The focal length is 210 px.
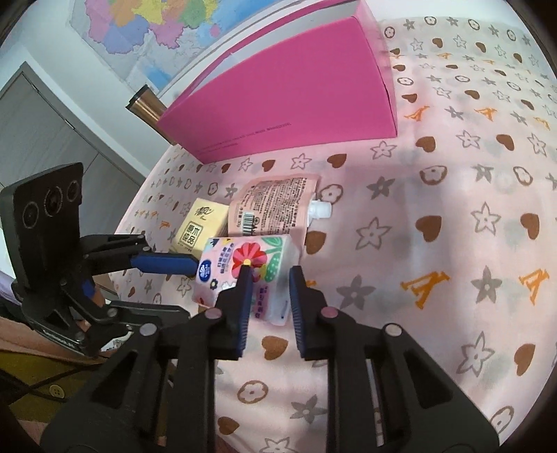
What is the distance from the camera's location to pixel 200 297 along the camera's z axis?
14.2 cm

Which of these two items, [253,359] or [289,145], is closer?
[253,359]

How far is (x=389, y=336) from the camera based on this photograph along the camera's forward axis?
0.060 metres

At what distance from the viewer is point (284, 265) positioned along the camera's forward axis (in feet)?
0.408

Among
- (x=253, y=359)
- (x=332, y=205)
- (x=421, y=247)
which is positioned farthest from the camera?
(x=332, y=205)

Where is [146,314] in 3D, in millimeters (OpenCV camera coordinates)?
(-75, 58, 105)

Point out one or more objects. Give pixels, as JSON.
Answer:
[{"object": "map", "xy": [146, 31]}]

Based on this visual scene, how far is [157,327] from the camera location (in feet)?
0.222

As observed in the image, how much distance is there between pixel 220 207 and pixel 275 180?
0.055 metres

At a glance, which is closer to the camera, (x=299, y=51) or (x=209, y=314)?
(x=209, y=314)

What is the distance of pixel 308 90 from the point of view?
0.473 feet

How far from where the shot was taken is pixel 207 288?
0.141 m

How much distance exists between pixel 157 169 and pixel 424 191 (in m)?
0.573

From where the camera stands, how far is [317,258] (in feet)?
0.447

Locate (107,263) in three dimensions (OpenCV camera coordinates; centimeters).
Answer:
(-14.2, 3.8, 14.4)

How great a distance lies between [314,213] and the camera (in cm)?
15.2

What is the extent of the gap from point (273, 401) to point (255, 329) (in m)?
0.053

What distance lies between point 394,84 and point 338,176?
15.1 cm
